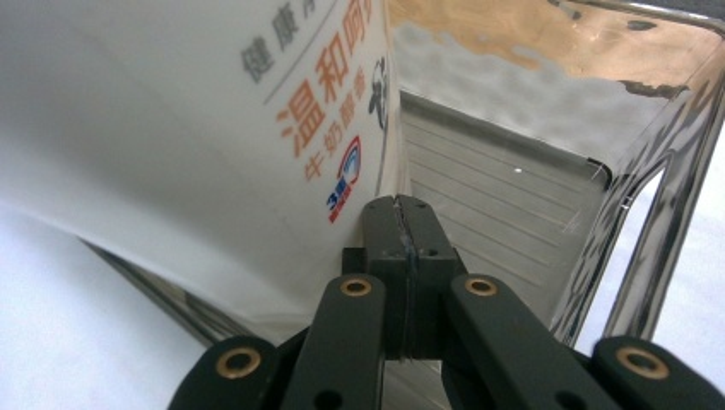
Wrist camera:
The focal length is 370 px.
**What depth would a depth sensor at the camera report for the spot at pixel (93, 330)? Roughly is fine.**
The spot at pixel (93, 330) sits about 7 in away.

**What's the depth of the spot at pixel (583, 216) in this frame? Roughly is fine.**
It's 6 in away.

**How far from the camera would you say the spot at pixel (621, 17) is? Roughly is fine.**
Maybe 5 in.

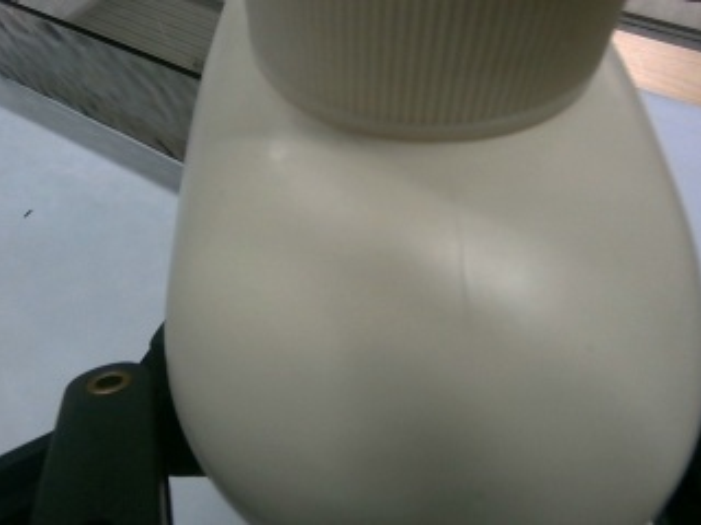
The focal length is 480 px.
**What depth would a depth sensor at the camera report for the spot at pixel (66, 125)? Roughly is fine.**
The spot at pixel (66, 125) sits about 12 in away.

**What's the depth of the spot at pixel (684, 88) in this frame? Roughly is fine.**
It's 14 in away.

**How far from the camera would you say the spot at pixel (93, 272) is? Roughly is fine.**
Maybe 10 in.

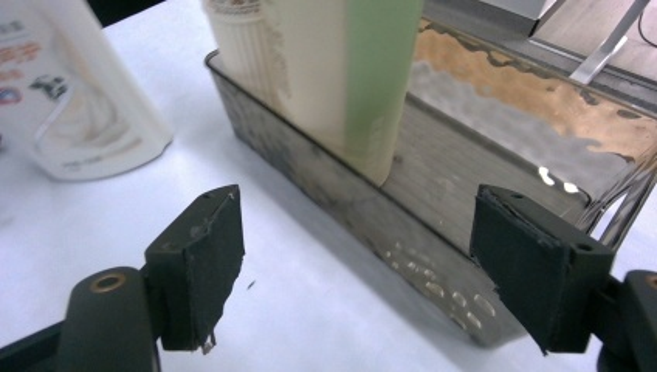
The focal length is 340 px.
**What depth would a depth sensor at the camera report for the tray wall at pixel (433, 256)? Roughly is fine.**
The tray wall at pixel (433, 256) sits about 7 in away.

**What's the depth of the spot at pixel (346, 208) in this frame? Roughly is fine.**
It's 9 in away.

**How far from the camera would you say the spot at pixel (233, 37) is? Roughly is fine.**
Maybe 8 in.

